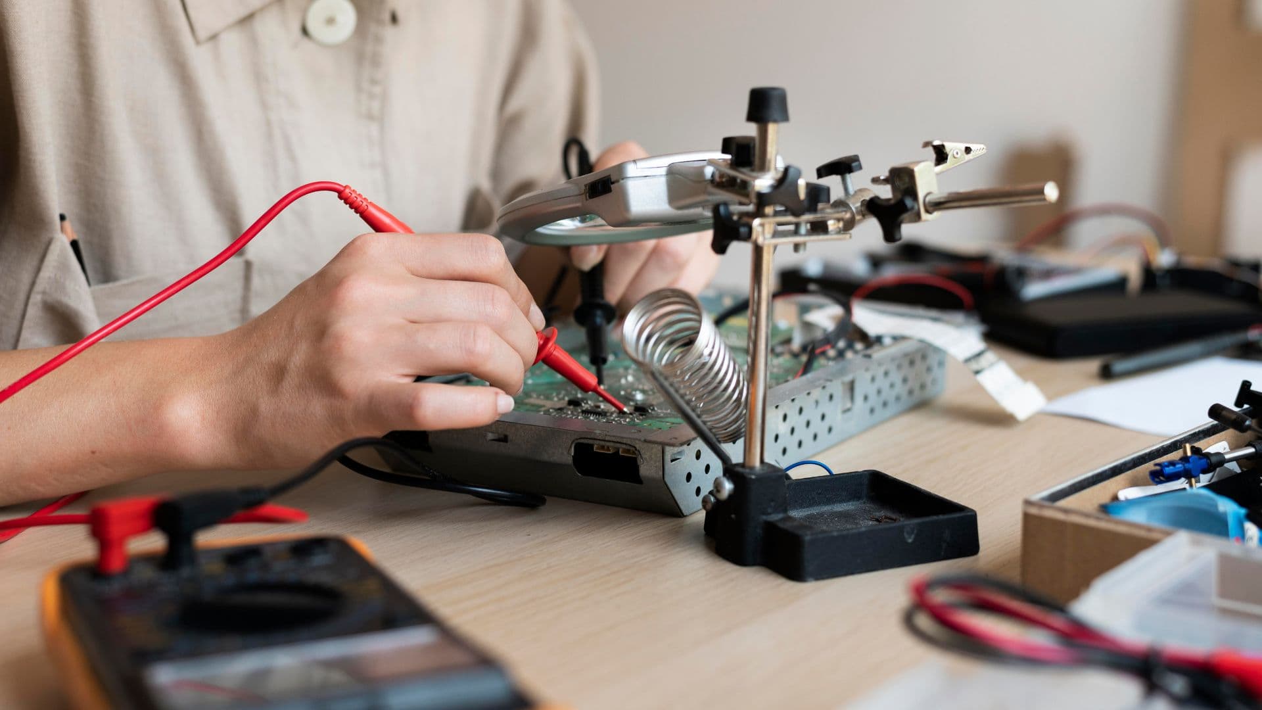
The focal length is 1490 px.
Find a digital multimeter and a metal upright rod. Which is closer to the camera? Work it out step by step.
Digital multimeter: at (259, 636), depth ≈ 49.6 cm
Metal upright rod: at (760, 304), depth ≈ 62.2 cm
Depths: 49.6 < 62.2
Closer to the camera: digital multimeter
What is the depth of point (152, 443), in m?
0.693
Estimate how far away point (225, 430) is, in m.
0.694
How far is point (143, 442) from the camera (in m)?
0.693
